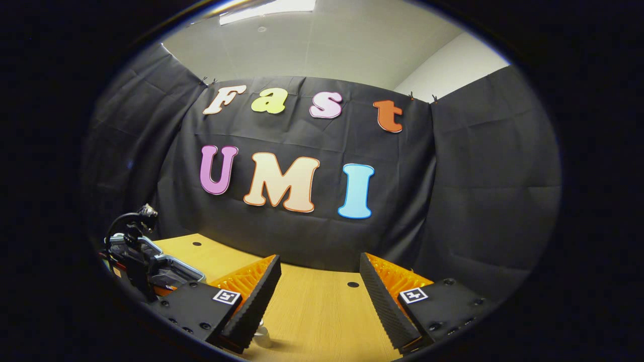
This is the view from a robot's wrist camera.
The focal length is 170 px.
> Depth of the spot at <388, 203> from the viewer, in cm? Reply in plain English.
The distance between the lens and the spot at <388, 203> is 84.1 centimeters.
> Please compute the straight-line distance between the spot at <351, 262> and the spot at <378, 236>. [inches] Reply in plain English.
The distance from the spot at <351, 262> to the spot at <378, 236> is 8.8 inches.
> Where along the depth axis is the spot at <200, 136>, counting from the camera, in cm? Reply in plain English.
Seen from the camera, the spot at <200, 136> lies at a depth of 86.8 centimeters.
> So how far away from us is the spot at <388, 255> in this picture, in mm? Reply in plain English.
The camera is separated from the spot at <388, 255> by 846 millimeters.
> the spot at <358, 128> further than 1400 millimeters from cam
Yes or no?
No
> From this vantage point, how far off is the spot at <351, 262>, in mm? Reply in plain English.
From the viewpoint of this photo, the spot at <351, 262> is 783 millimeters away.
